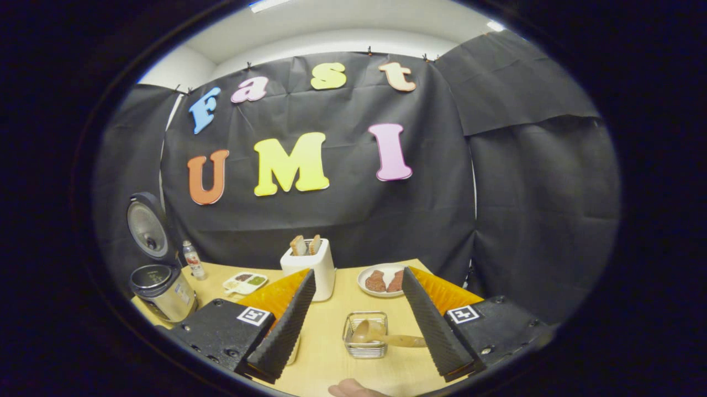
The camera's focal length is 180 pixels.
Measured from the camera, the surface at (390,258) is 0.811 metres away.
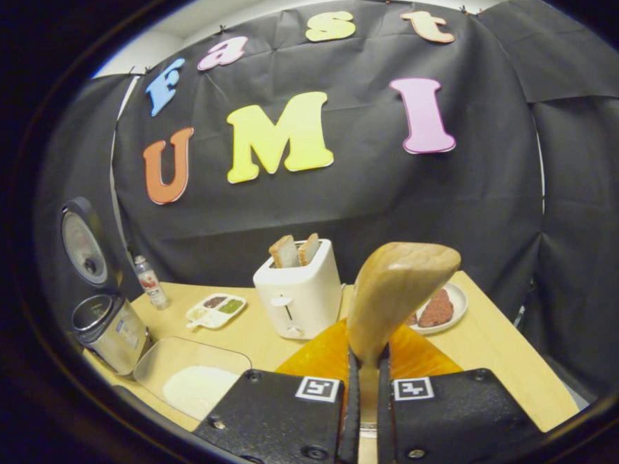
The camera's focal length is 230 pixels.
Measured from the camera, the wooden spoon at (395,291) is 0.074 metres away.
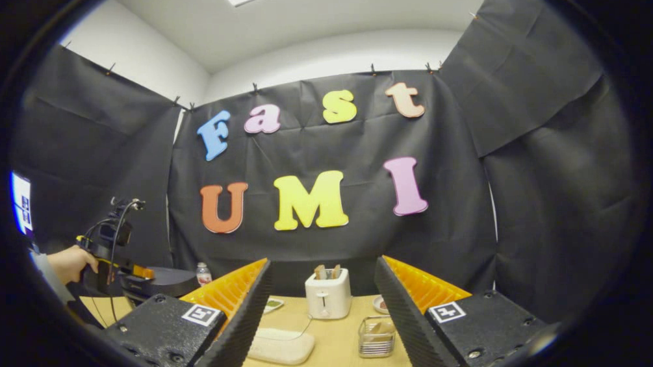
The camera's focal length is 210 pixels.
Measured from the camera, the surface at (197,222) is 1.035 metres away.
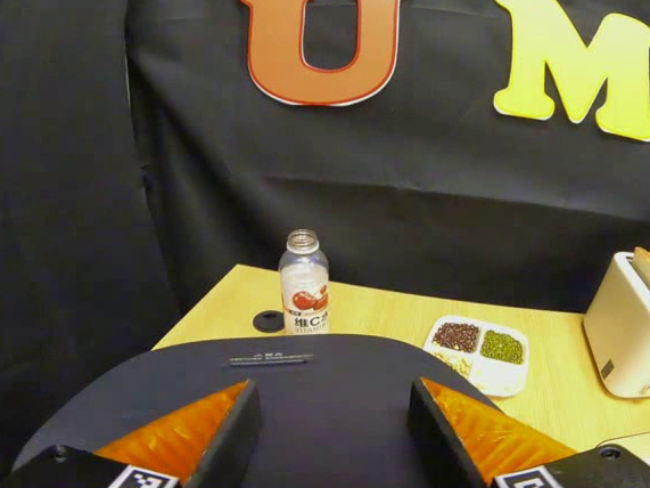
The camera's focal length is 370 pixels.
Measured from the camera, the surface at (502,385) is 0.400 metres away.
